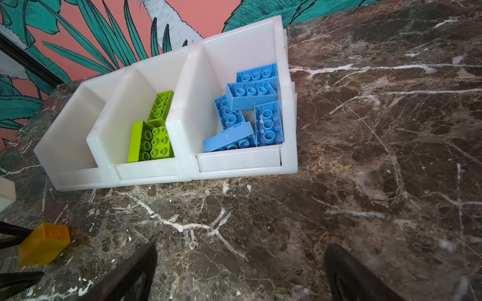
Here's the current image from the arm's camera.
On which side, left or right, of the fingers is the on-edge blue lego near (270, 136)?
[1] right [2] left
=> [1]
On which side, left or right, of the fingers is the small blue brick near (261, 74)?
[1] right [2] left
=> [1]
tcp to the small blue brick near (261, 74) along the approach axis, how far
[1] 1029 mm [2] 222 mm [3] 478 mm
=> [2]
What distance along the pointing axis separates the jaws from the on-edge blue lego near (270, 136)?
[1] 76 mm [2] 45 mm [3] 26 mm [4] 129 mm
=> [4]
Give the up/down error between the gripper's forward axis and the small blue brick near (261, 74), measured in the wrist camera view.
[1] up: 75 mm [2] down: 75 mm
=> [1]
